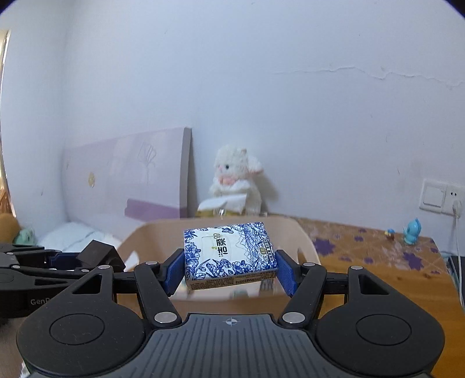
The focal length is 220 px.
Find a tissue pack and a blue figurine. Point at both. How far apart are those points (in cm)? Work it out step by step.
Tissue pack: at (230, 253), depth ≈ 13.4 cm
Blue figurine: at (413, 231), depth ≈ 43.4 cm
Gap in the image plane ≈ 50.0 cm
Depth gap = 43.4 - 13.4 = 30.0 cm
Total distance = sqrt(gap in the image plane^2 + depth gap^2) = sqrt(50.0^2 + 30.0^2) = 58.3 cm
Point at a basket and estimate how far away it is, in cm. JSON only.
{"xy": [305, 235], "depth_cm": 32.8}
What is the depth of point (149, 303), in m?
0.064
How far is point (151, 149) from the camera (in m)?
0.835
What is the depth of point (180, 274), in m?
0.119
